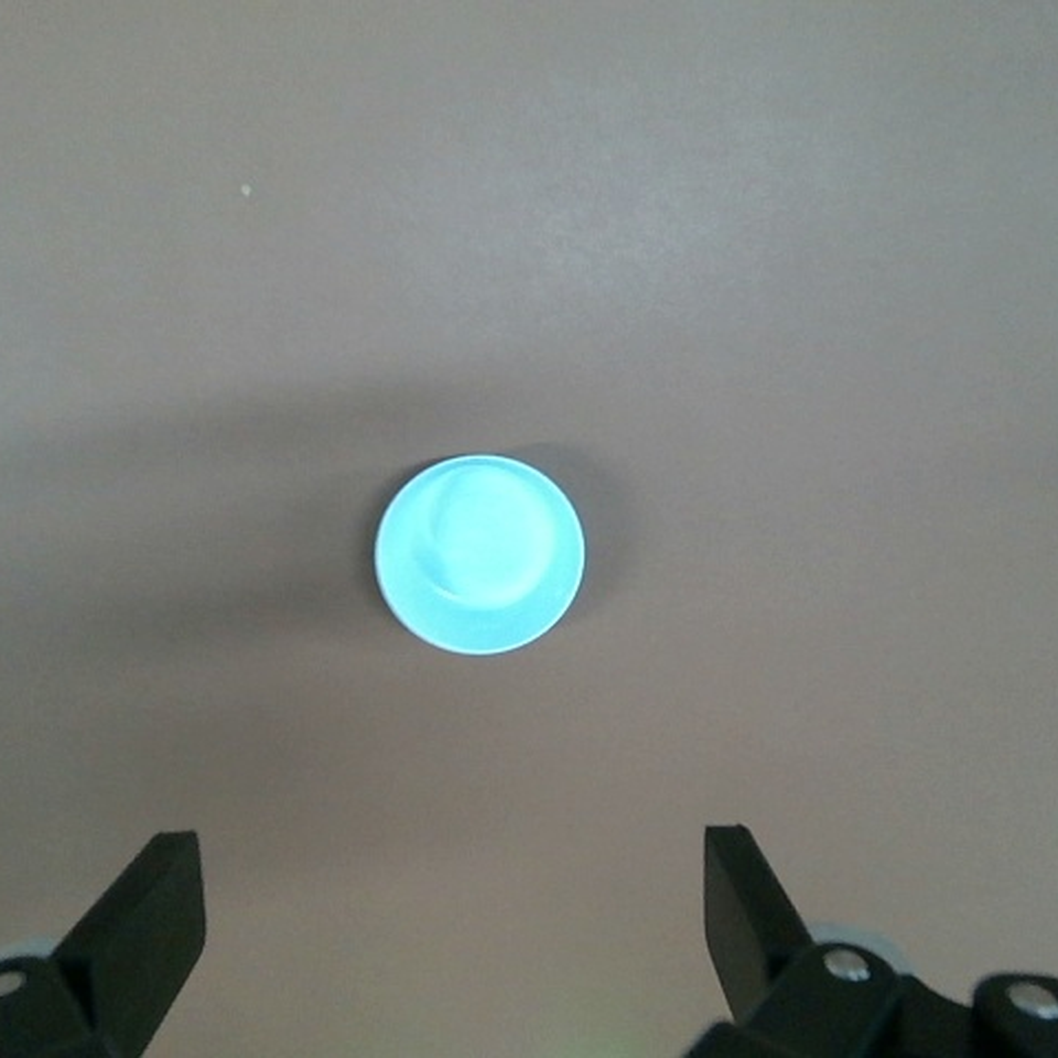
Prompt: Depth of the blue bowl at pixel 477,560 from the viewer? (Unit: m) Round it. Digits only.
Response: 0.53

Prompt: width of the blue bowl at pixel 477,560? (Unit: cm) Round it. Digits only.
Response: 12

